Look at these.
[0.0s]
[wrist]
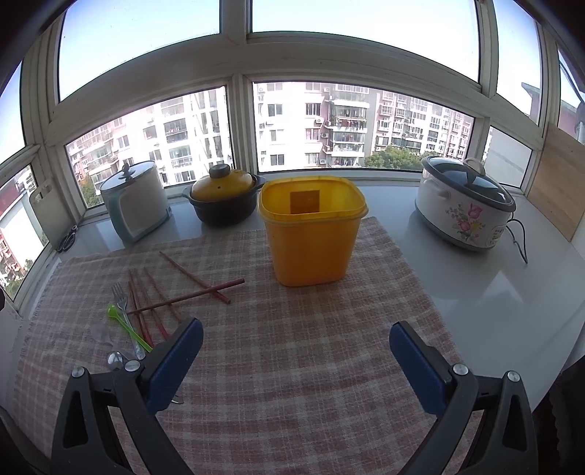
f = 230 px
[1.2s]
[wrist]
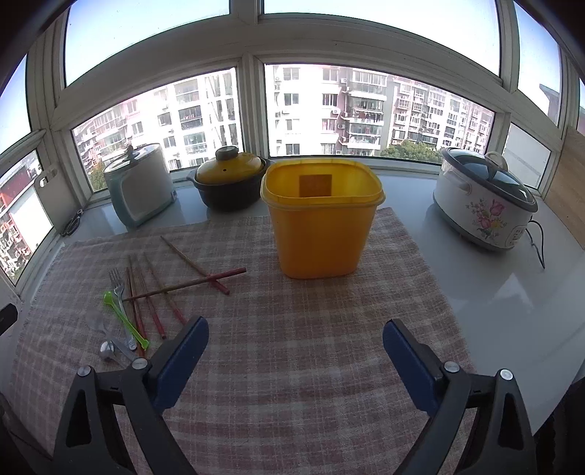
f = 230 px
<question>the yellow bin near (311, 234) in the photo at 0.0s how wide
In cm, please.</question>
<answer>It's about 12.4 cm across.</answer>
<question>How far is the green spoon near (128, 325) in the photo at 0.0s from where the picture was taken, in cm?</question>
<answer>Approximately 28.6 cm.</answer>
